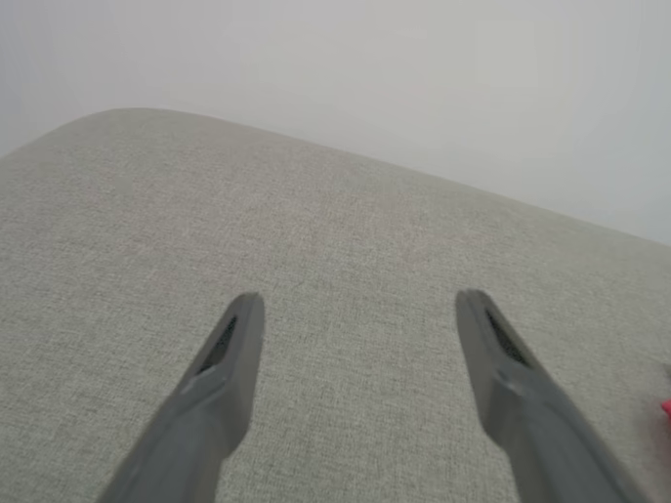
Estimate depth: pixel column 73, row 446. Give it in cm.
Roughly 19.5 cm
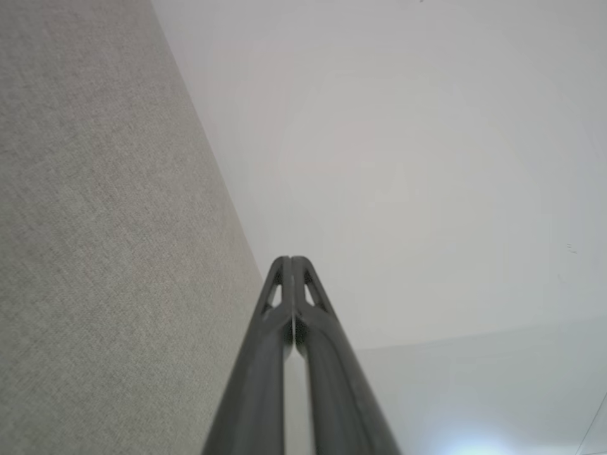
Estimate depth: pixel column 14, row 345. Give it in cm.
Roughly 13.2 cm
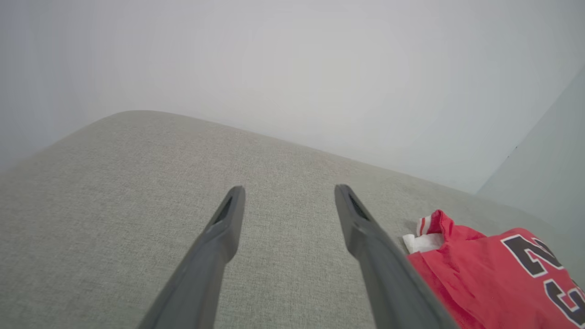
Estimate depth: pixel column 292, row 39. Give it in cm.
Roughly 50.9 cm
